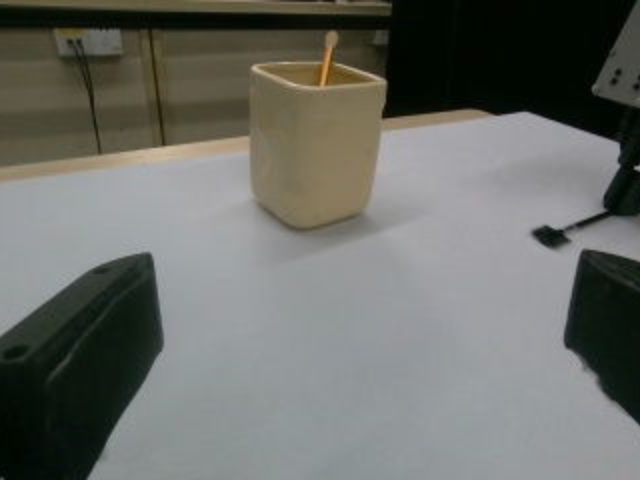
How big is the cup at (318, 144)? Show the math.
True size ≈ 13.7 cm
Edges: (318, 63), (318, 227)
Size in the image = 227 − 63 = 164 px
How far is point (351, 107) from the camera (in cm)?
29.6
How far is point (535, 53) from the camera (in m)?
1.180
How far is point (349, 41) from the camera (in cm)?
174.5
